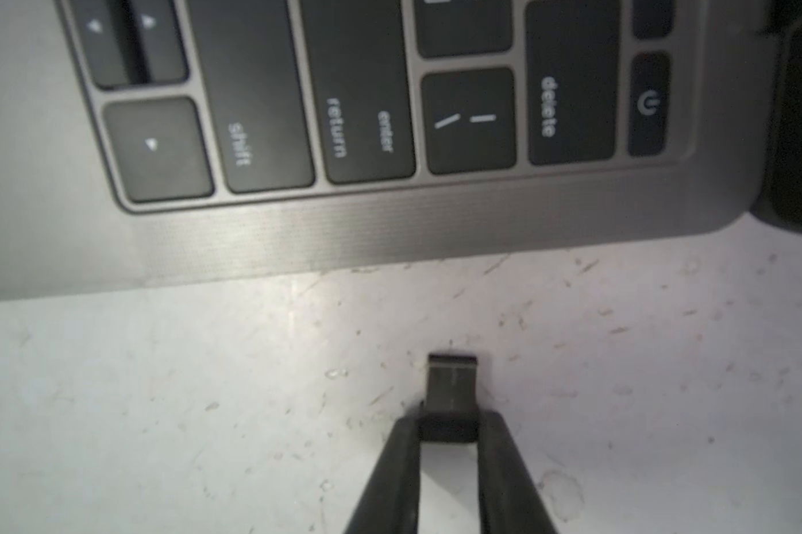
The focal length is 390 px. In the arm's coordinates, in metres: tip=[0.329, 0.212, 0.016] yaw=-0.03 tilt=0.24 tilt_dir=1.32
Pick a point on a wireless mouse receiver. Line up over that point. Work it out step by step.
Wireless mouse receiver: at (452, 386)
Where the gripper would land: (446, 436)
Gap right in the picture: about 0.002 m
Gap up in the picture: about 0.012 m
Picture right, in the arm's axes = (cos(yaw), sin(yaw)) = (cos(-0.03), sin(-0.03)) = (1.000, -0.030)
Picture up, in the arm's axes = (-sin(yaw), cos(yaw)) = (0.030, 1.000)
Move = gap right * picture right + gap up * picture up = 0.002 * (1.000, -0.030) + 0.012 * (0.030, 1.000) = (0.002, 0.012) m
Goal = tip + move = (0.329, 0.212) + (0.002, 0.012) = (0.331, 0.224) m
Distance to move = sqrt(0.002^2 + 0.012^2) = 0.012 m
Lined up already (within 0.02 m)? 0.012 < 0.02, so yes
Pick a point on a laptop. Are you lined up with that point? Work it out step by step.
Laptop: at (317, 231)
Where the gripper would land: (446, 436)
Gap right in the picture: about -0.027 m
Gap up in the picture: about 0.050 m
Picture right, in the arm's axes = (cos(yaw), sin(yaw)) = (cos(-0.03), sin(-0.03)) = (1.000, -0.030)
Picture up, in the arm's axes = (-sin(yaw), cos(yaw)) = (0.030, 1.000)
Move = gap right * picture right + gap up * picture up = -0.027 * (1.000, -0.030) + 0.050 * (0.030, 1.000) = (-0.025, 0.051) m
Goal = tip + move = (0.329, 0.212) + (-0.025, 0.051) = (0.304, 0.263) m
Distance to move = sqrt((-0.025)^2 + 0.051^2) = 0.057 m
Lined up (within 0.02 m)? 0.057 >= 0.02, so no
